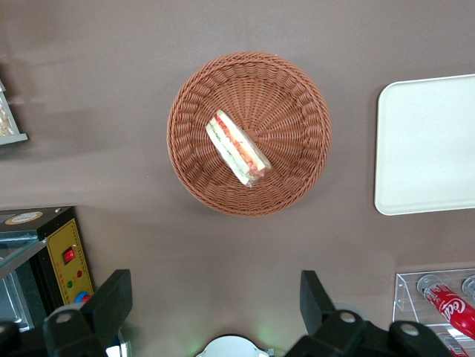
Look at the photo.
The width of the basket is 29.0cm.
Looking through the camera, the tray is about 56.5cm away.
